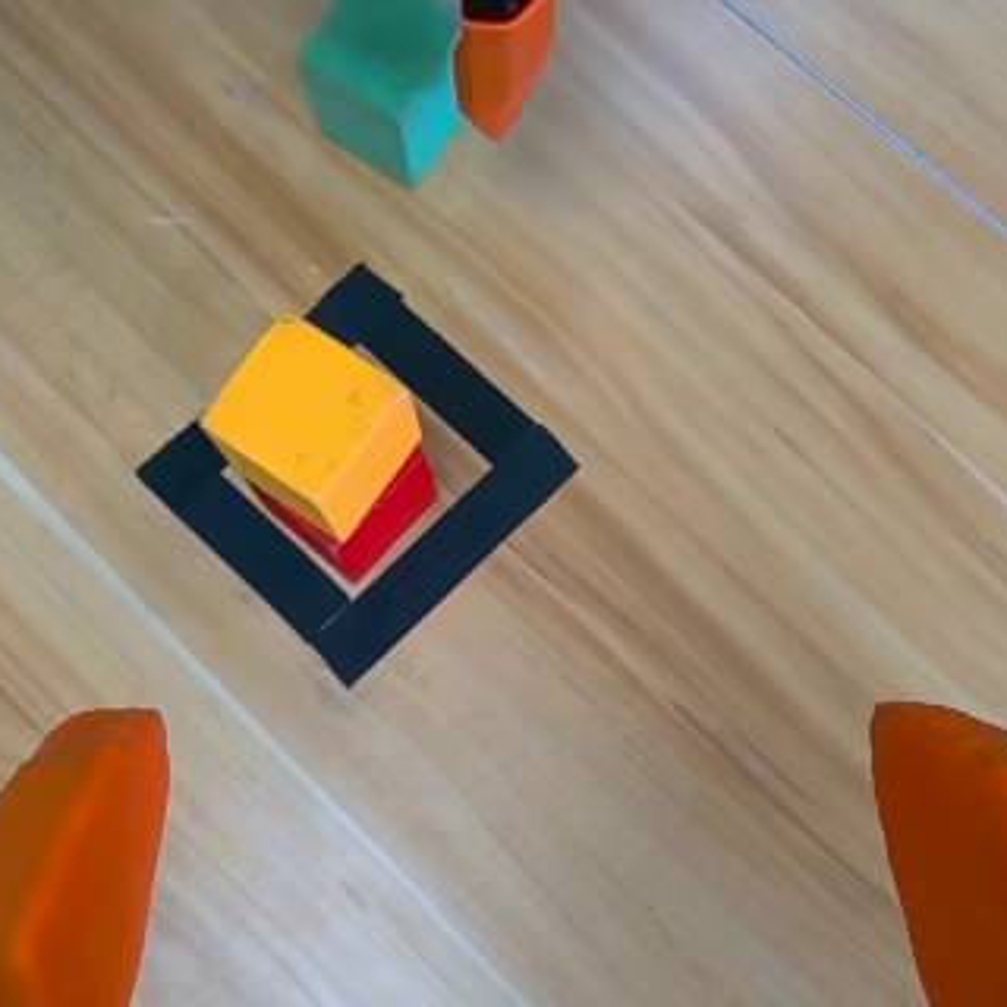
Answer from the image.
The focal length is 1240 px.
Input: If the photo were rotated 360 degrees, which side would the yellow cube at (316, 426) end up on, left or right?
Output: Left.
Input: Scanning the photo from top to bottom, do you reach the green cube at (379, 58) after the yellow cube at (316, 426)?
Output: No.
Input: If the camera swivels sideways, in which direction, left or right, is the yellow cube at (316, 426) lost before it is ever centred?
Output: Right.
